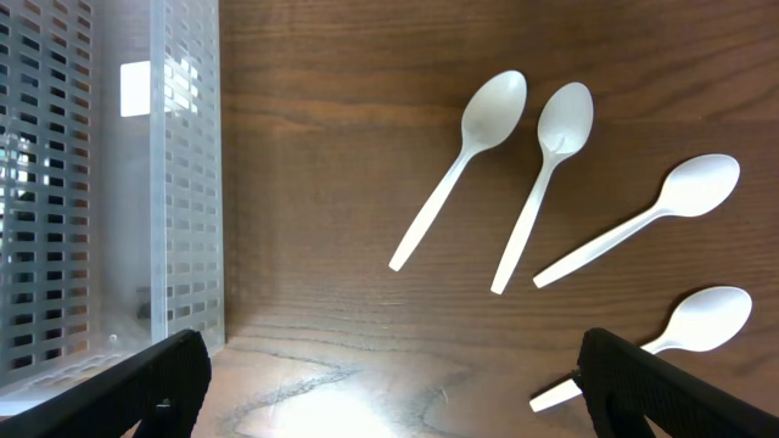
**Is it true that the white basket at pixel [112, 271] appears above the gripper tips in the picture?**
Yes.

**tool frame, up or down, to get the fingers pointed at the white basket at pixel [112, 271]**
The gripper should go down.

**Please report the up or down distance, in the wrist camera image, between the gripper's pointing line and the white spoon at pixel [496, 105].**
About 2.6 cm up.

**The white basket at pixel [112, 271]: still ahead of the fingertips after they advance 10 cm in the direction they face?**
yes

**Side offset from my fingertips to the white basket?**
For the white basket: 21.3 cm left.

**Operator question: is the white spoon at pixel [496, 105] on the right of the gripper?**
yes

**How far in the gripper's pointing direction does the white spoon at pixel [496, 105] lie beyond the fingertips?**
It's 22.2 cm.

